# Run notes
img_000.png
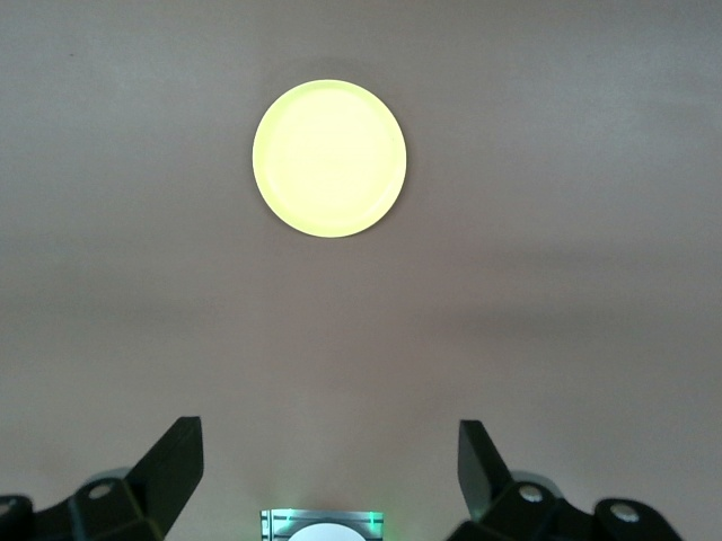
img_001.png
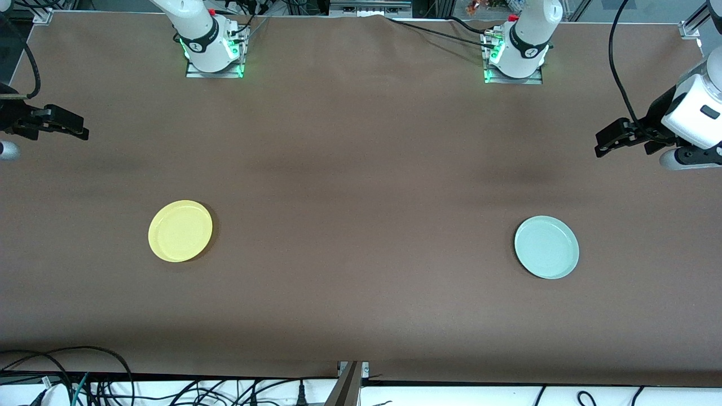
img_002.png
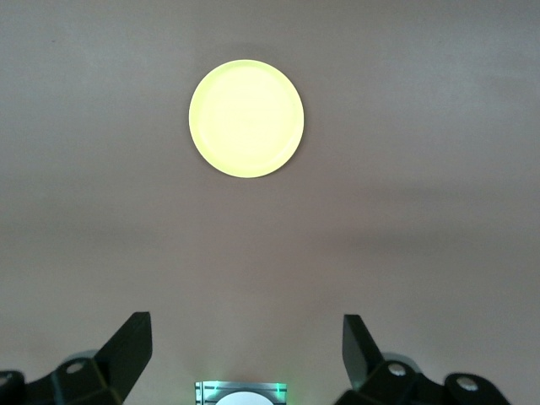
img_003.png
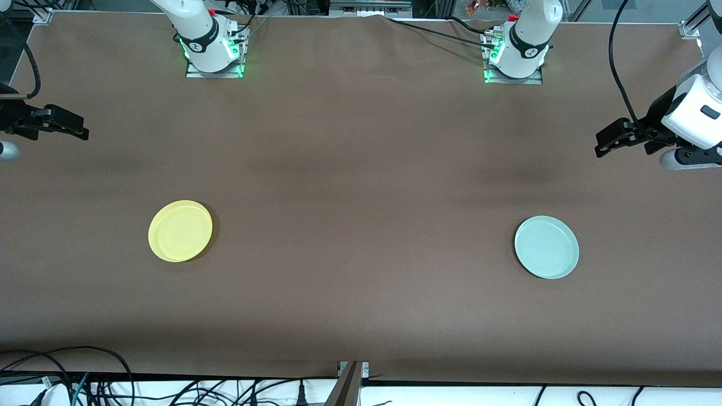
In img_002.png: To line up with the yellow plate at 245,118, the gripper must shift left.
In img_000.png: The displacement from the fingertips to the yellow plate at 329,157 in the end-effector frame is three centimetres left, sixteen centimetres up and forty centimetres forward.
